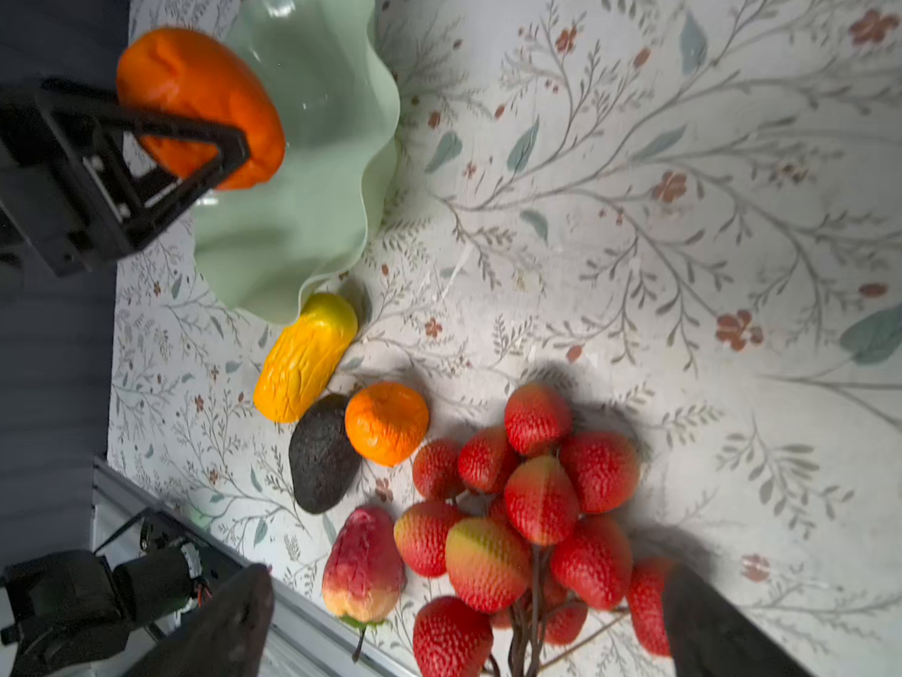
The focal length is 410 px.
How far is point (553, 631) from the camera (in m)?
0.203
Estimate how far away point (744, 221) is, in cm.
19.4
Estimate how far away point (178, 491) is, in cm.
47.9
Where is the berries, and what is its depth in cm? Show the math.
Location: (538, 497)
Edges: (509, 518), (573, 486)
Size in the image = √((573 − 509)² + (518 − 486)²) = 72 px
Real size ≈ 3.3 cm
Depth = focal length × real size ÷ size in the image = 410 × 3.3 ÷ 72 = 18.8 cm
